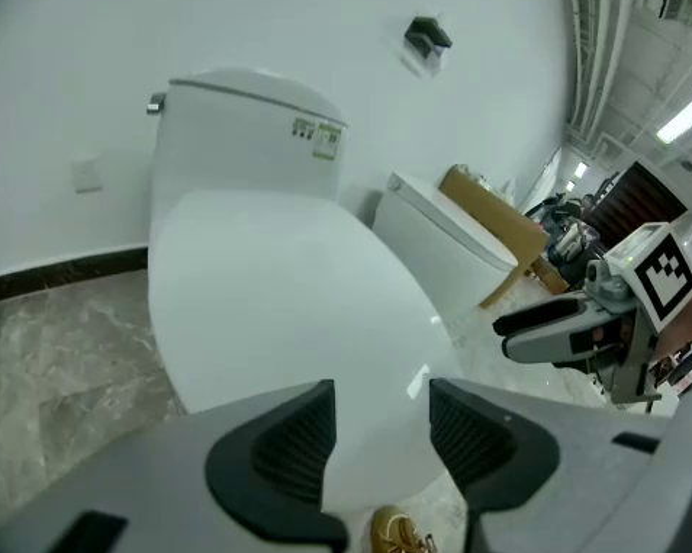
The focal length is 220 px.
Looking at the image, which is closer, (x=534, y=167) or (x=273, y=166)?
(x=273, y=166)

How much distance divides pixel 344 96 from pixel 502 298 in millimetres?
1934

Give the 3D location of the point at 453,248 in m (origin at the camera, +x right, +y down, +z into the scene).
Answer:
(0.407, -0.107, 0.764)

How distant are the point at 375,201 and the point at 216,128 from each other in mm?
957

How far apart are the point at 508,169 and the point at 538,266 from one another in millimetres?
1920

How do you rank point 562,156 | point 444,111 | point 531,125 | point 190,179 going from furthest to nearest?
point 562,156
point 531,125
point 444,111
point 190,179

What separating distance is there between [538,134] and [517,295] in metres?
2.109

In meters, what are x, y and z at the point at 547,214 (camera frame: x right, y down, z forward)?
(3.166, -1.021, 2.515)

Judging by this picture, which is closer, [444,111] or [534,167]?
[444,111]

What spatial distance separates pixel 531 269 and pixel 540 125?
220.2 cm

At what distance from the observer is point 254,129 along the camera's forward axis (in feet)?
1.180

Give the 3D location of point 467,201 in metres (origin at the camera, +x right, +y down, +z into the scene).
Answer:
(0.810, -0.520, 1.284)

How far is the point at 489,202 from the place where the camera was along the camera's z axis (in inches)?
46.61

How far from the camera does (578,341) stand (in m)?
0.113

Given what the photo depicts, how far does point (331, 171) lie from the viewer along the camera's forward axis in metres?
0.484

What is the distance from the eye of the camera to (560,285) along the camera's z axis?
8.274 ft

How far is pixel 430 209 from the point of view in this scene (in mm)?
808

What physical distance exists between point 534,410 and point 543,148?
4.151 m

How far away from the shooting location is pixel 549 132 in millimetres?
1944

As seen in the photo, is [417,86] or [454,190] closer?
[417,86]

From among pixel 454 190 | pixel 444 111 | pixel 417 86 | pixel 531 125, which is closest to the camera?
pixel 417 86

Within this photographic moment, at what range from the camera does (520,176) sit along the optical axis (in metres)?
2.365

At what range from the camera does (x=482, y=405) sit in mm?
61
